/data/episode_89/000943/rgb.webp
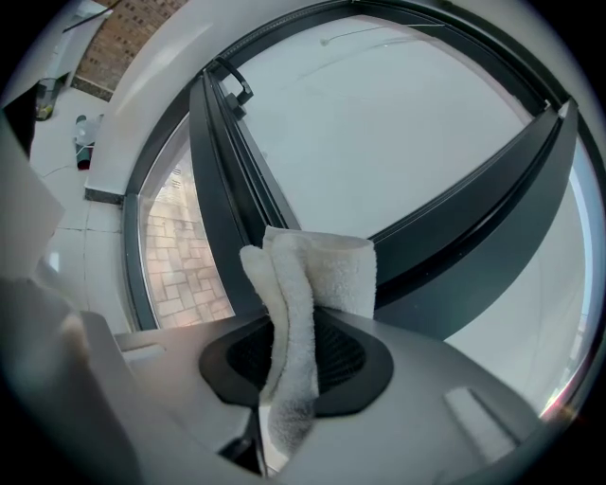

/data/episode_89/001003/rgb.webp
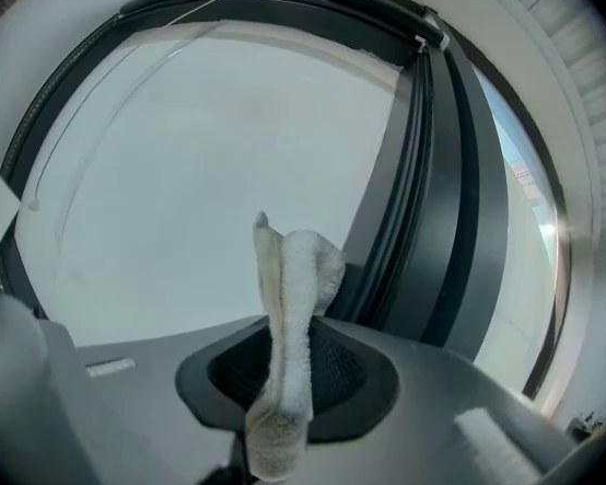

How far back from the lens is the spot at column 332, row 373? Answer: around 7.7 cm
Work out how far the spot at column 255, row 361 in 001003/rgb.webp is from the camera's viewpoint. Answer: around 8.0 cm
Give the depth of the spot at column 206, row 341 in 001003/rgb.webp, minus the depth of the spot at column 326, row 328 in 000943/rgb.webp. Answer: -2.2 cm
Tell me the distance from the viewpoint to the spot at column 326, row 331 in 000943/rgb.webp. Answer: around 8.3 cm
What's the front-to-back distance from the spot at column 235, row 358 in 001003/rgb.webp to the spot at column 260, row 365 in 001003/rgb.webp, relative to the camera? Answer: around 2.2 cm
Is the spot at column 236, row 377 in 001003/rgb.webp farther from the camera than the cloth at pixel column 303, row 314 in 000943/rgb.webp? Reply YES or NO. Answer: NO
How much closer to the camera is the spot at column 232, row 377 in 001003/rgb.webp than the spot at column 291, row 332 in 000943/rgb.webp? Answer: 2.5 cm
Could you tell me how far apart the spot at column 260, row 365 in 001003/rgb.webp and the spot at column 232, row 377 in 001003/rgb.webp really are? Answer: around 2.7 cm
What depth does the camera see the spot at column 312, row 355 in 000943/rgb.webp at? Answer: around 8.8 cm
